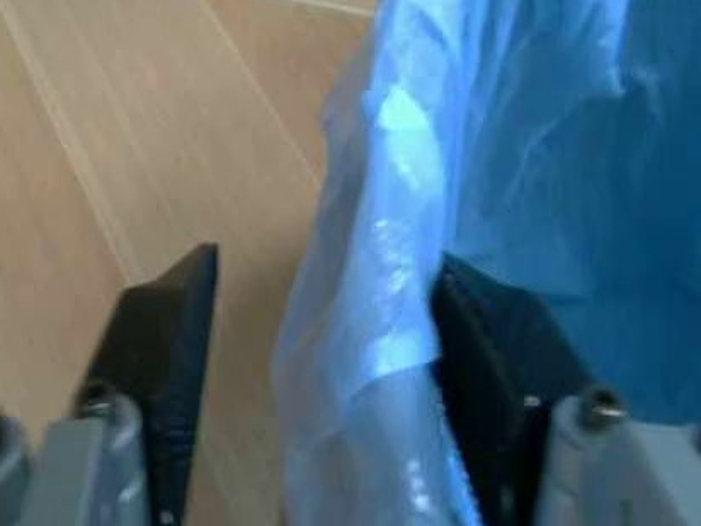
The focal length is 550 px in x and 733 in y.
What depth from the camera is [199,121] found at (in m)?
0.38

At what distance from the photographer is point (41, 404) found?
11.76 inches

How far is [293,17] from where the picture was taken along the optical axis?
1.369 ft

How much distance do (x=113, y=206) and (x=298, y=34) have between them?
0.548 feet

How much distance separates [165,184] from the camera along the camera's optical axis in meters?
0.36

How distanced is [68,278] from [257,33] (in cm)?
19.2

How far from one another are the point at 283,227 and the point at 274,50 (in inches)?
4.36

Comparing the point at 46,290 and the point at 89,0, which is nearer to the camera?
the point at 46,290

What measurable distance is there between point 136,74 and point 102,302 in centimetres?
13.3

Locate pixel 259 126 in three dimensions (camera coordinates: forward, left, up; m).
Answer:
(0.382, 0.064, 0.071)

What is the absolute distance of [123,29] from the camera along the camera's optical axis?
0.39 meters

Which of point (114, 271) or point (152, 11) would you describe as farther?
point (152, 11)

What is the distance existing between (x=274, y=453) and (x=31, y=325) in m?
0.16

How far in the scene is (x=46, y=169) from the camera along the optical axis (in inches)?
13.71

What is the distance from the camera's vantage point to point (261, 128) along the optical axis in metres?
0.38

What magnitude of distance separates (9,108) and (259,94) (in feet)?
0.58

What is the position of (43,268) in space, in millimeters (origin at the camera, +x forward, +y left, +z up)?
(326, 194, -2)

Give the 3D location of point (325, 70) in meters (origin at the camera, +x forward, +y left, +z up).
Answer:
(0.405, 0.019, 0.105)

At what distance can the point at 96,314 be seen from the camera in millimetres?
322

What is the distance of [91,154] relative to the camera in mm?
357
